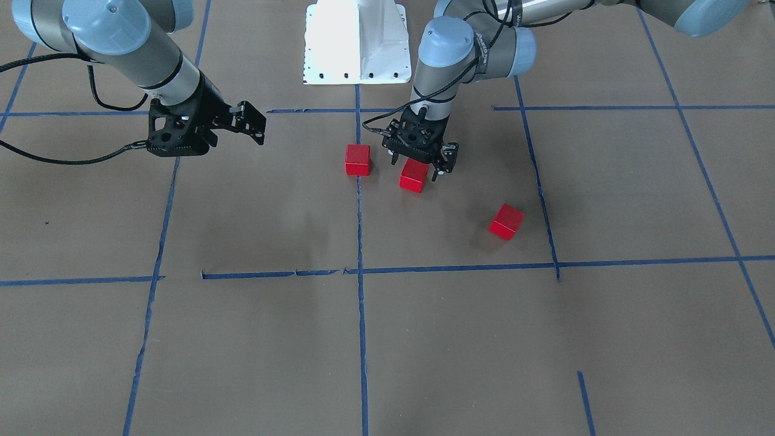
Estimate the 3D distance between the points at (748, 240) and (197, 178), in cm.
119.5
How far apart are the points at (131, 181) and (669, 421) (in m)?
1.151
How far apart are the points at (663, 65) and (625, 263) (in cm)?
59.9
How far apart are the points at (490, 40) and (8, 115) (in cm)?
106.6
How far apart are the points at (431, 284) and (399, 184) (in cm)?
22.7
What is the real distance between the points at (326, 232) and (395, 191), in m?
0.175
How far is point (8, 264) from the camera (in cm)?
80.9
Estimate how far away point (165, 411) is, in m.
0.720
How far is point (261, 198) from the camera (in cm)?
89.0
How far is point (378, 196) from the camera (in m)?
0.905
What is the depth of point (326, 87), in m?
1.019
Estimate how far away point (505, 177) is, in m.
0.939
